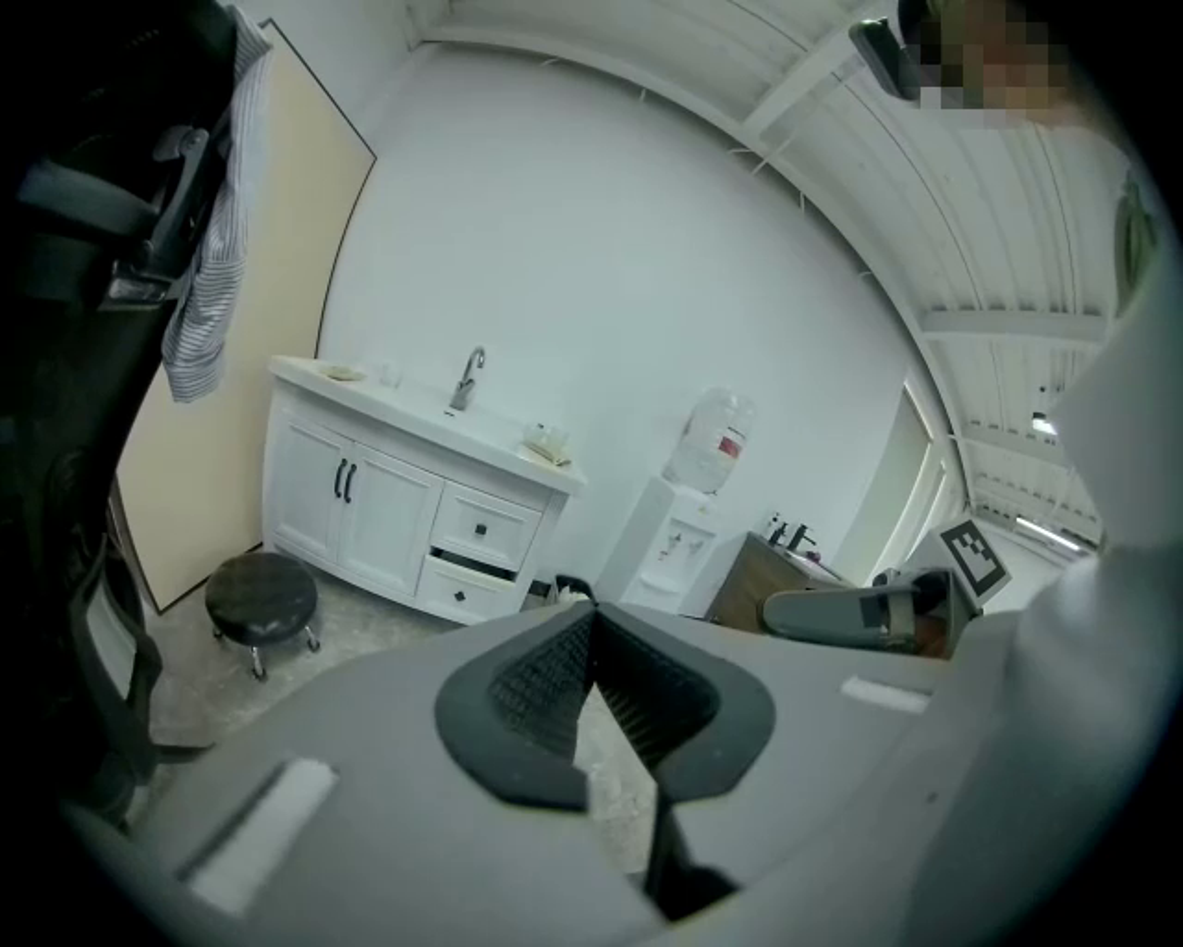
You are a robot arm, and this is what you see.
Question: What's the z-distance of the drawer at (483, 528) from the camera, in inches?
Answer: 30.0

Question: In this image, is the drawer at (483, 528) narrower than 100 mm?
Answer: No.

